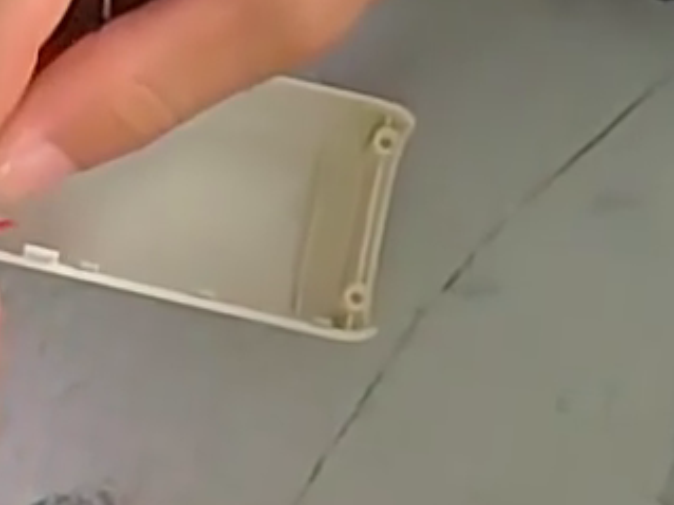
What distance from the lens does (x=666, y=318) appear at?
0.874ft

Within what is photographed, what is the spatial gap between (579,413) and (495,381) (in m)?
0.016

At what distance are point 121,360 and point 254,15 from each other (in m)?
0.073

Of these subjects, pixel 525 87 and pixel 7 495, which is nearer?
pixel 7 495

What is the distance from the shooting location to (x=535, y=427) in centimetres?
25.8

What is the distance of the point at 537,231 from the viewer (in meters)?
0.267

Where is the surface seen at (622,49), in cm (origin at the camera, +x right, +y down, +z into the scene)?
(5.3, -3.9, 27.9)

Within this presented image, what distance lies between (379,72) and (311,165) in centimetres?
3.0

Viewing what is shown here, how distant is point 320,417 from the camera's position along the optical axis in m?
0.253

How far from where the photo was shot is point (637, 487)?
0.258m

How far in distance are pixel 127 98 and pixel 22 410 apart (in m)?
0.068

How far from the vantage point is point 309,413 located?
0.830 feet

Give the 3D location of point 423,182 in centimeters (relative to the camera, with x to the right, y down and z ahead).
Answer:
(1.6, -1.3, 26.6)

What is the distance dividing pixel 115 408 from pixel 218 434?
0.019 meters

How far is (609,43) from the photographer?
27.9 centimetres

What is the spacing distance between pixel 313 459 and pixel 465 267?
0.151ft

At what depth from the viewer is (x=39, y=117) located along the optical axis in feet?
0.682

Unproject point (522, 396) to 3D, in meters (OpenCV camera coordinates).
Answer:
(0.033, 0.026, 0.260)

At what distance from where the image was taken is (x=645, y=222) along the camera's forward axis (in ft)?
0.887
